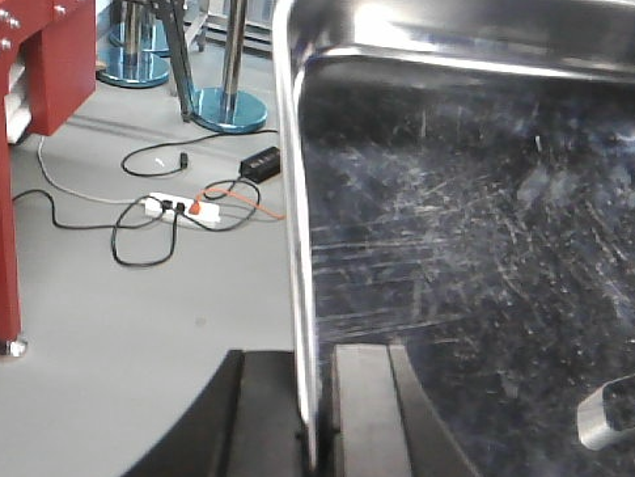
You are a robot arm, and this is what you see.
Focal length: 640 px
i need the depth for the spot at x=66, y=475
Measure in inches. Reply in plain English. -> Measured from the camera, the spot at x=66, y=475 is 50.1 in away.
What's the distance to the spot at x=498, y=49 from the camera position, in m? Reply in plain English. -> Measured from the camera, the spot at x=498, y=49 is 0.214 m away.
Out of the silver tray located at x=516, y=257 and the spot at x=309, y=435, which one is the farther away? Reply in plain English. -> Comparing the spot at x=309, y=435 and the silver tray located at x=516, y=257, the more distant object is the silver tray located at x=516, y=257.
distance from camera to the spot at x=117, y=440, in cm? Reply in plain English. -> In this image, the depth of the spot at x=117, y=440 is roughly 136.5 cm.
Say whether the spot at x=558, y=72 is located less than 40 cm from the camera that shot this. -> yes
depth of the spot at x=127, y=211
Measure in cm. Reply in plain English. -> The distance between the lens and the spot at x=127, y=211 is 193.1 cm.
